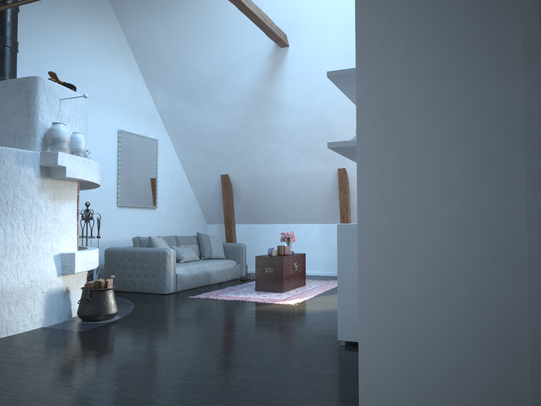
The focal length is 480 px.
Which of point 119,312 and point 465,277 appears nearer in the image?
point 465,277

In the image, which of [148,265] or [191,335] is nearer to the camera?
[191,335]

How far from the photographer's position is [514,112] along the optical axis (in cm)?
104

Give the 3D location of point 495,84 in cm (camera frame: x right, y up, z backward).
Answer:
(51, 27, -109)

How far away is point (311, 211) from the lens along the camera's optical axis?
8756 mm

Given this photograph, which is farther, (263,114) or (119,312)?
(263,114)

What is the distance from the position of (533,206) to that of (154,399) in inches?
85.1

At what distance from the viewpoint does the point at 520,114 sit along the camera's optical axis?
102 centimetres

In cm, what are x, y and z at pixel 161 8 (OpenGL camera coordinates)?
(-162, 289, -716)

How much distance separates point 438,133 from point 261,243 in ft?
26.8

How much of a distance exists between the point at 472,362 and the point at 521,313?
20 cm

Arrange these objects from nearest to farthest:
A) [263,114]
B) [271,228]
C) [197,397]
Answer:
[197,397] → [263,114] → [271,228]

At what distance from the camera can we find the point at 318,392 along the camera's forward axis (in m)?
2.60

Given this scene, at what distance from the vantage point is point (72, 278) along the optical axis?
482cm

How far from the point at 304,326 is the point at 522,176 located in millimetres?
3501

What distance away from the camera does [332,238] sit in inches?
346

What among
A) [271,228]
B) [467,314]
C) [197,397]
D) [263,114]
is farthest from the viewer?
[271,228]

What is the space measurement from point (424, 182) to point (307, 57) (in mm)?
5990

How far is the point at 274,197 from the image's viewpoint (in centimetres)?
882

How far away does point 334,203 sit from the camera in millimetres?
8464

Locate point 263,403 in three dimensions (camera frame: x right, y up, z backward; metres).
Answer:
(-0.03, -1.02, -2.44)

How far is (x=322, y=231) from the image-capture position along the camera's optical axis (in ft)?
29.1

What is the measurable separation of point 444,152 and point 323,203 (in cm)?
733
